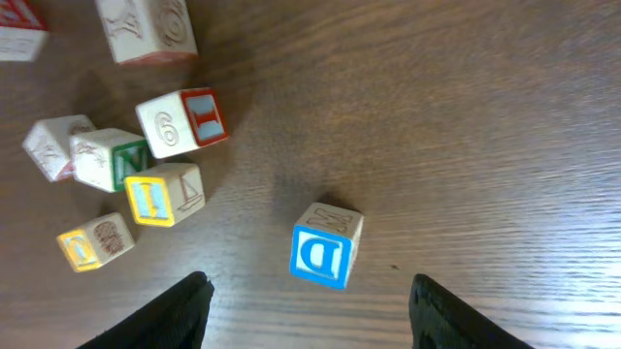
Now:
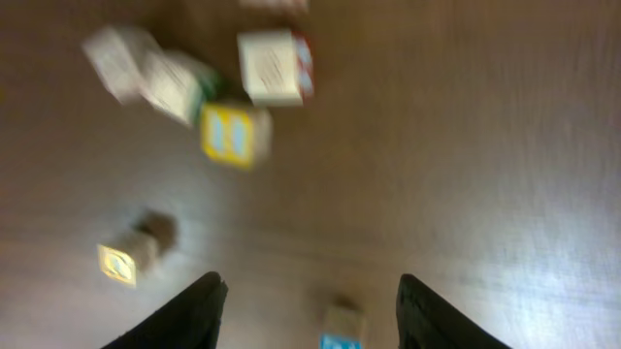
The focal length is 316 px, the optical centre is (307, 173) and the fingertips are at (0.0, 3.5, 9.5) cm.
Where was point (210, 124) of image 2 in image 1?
[133, 196]
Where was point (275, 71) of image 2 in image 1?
[171, 132]
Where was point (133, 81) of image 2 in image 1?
[64, 166]
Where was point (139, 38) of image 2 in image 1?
[69, 124]
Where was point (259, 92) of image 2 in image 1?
[164, 153]
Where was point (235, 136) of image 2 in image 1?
[157, 202]
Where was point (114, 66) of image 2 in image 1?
[47, 156]
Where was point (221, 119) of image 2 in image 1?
[142, 188]
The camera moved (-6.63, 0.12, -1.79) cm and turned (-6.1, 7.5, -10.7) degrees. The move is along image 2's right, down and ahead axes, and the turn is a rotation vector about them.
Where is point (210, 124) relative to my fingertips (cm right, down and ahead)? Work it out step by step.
Same point in image 1: (133, 196)
Lens distortion: small
Corrected for the turn = (133, 196) rotated by (6.1, -7.5, 10.7) degrees = (76, 123)
Disparity in x = 76 − 210 = -134 px
Pixels from centre = 76 − 307 = -231 px
Depth = (focal length × move right − pixels from centre × move ahead) / disparity = (316 × (-6.63) − (-231) × (-1.79)) / (-134) = (-2095.08 − 413.49) / (-134) = -2508.57 / (-134) = 18.7 cm
Right of the camera = (x − centre x) × depth / focal length = (210 − 307) × 18.7 / 316 = -5.7 cm
Down from the camera = (y − centre y) × depth / focal length = (124 − 173) × 18.7 / 316 = -2.9 cm
Offset = (right, down, depth) − fingertips = (-5.7, -2.9, 18.7) − (0.0, 3.5, 9.5) = (-5.7, -6.4, 9.2) cm
Is that point where the fingertips would close? no
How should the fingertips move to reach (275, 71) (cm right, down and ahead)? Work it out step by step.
Same point in image 1: (171, 132)
Lens distortion: small
Corrected for the turn = (171, 132) rotated by (6.1, -7.5, 10.7) degrees = (129, 62)
Disparity in x = 129 − 275 = -146 px
Pixels from centre = 129 − 307 = -178 px
Depth = (focal length × move right − pixels from centre × move ahead) / disparity = (316 × (-6.63) − (-178) × (-1.79)) / (-146) = (-2095.08 − 318.62) / (-146) = -2413.7 / (-146) = 16.5 cm
Right of the camera = (x − centre x) × depth / focal length = (275 − 307) × 16.5 / 316 = -1.7 cm
Down from the camera = (y − centre y) × depth / focal length = (71 − 173) × 16.5 / 316 = -5.3 cm
Offset = (right, down, depth) − fingertips = (-1.7, -5.3, 16.5) − (0.0, 3.5, 9.5) = (-1.7, -8.8, 7.0) cm
Is that point where the fingertips would close? no
